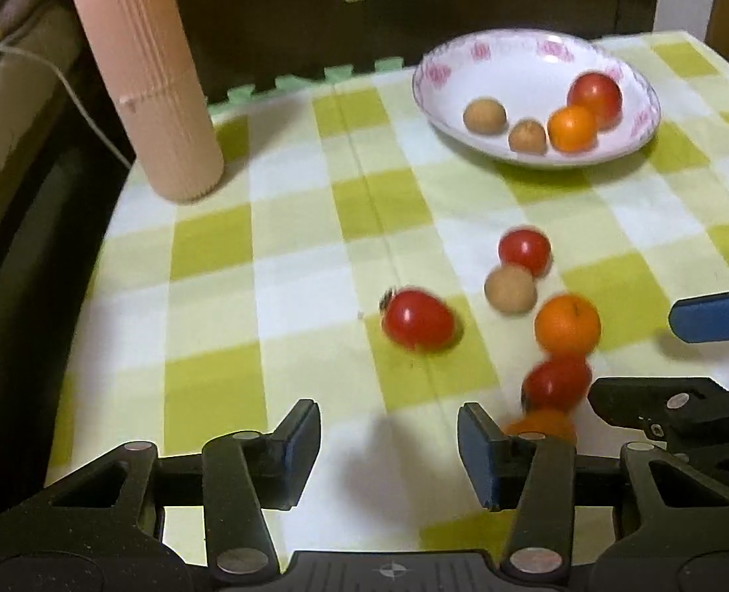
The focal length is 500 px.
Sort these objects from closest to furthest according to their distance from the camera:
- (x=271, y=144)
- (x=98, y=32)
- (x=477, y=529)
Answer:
1. (x=477, y=529)
2. (x=98, y=32)
3. (x=271, y=144)

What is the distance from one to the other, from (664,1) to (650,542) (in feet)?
3.497

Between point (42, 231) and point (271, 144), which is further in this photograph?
point (271, 144)

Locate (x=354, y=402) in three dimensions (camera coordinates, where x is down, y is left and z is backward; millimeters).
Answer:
(50, 5, -232)

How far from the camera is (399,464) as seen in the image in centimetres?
21.0

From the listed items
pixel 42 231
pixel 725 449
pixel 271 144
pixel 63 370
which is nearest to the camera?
pixel 725 449

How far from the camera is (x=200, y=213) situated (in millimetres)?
329

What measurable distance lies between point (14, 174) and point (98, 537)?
322mm

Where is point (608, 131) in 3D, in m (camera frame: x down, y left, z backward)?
(-0.121, -0.176, -0.319)

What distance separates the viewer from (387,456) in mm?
213

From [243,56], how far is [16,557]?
44.1cm

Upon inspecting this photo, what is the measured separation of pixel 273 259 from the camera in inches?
11.57

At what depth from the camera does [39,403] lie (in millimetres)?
243

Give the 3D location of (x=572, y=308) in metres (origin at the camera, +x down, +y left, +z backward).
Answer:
(0.006, -0.096, -0.218)

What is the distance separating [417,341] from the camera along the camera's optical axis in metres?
0.230

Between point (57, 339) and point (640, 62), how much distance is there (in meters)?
0.529

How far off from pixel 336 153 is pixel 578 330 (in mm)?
216

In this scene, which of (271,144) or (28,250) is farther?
(271,144)

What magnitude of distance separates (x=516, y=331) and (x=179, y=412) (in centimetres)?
17.7

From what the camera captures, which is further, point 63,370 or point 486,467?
point 63,370

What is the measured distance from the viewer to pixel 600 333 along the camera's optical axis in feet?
0.779

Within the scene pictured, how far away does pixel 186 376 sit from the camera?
9.82 inches

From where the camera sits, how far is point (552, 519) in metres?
0.067
